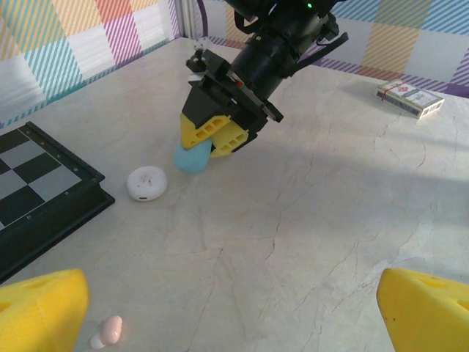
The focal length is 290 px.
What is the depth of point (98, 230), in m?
0.316
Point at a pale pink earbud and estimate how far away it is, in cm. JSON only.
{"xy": [110, 330], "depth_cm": 23.1}
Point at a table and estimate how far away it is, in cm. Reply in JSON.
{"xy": [322, 220], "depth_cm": 32.1}
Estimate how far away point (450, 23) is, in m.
0.524
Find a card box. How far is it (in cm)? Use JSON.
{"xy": [410, 99], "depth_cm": 46.9}
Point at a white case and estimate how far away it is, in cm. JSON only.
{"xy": [147, 183], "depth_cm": 33.7}
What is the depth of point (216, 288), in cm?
26.7
